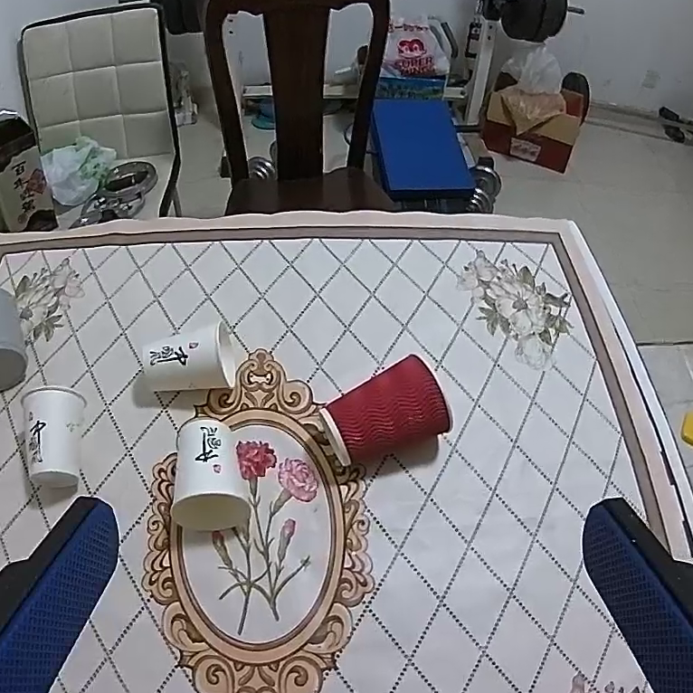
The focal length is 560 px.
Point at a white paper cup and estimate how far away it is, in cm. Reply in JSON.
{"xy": [211, 497], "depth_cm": 45.9}
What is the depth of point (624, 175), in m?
2.241
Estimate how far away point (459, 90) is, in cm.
216.6
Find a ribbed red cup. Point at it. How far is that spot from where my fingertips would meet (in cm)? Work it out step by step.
Where the fingertips would meet: pixel (355, 494), depth: about 12.9 cm
Ribbed red cup: pixel (397, 407), depth: about 51.7 cm
Forward = object depth - fingertip depth = 51.7 - 12.9 = 38.8 cm
Right of the fingertips: about 4.2 cm
Down from the fingertips: about 2.6 cm
Total distance = sqrt(forward^2 + right^2 + down^2) = sqrt(38.8^2 + 4.2^2 + 2.6^2) = 39.1 cm
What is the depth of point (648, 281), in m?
1.804
